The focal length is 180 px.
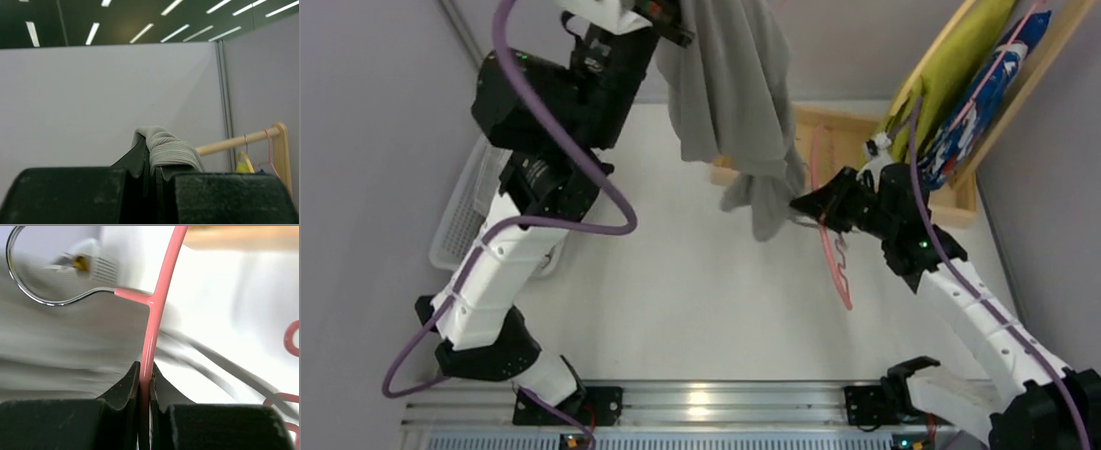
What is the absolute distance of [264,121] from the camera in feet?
2.308

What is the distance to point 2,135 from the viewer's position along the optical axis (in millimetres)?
513

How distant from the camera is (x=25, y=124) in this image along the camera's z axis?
0.540 metres

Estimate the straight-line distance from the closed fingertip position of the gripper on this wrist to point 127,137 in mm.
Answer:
553

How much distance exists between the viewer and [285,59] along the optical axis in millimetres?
592

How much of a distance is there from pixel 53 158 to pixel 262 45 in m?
0.820

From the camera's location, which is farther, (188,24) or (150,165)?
(188,24)

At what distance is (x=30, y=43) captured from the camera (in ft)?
8.867

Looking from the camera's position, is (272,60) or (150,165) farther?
(272,60)

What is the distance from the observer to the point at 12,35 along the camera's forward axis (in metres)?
2.533

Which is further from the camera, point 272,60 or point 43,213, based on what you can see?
point 272,60

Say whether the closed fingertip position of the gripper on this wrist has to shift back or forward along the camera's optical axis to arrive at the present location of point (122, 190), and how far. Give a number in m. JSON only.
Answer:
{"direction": "back", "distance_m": 0.114}

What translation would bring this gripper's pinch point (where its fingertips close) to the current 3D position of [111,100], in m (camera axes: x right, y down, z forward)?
(-0.144, -0.061, 0.506)

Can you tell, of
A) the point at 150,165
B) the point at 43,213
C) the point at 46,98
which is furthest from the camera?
the point at 46,98

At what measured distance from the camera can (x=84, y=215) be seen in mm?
29

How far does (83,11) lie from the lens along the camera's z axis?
2.560 m

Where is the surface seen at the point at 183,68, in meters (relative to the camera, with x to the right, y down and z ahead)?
(0.132, -0.182, 0.755)

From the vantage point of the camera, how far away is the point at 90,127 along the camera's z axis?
62.9 centimetres

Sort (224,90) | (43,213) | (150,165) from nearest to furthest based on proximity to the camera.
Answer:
(43,213), (150,165), (224,90)

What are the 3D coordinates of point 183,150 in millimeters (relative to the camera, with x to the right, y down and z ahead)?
(17, 20, 97)

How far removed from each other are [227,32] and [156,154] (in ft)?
12.553

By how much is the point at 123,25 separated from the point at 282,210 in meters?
3.292

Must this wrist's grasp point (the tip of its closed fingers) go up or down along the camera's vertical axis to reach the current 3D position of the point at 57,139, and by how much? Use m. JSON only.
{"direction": "down", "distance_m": 0.068}

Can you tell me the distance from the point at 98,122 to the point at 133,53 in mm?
280

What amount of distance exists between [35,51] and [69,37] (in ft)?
9.194

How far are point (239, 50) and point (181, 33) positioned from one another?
289.0 centimetres

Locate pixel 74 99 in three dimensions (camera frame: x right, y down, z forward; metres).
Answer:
(-0.257, -0.042, 0.605)
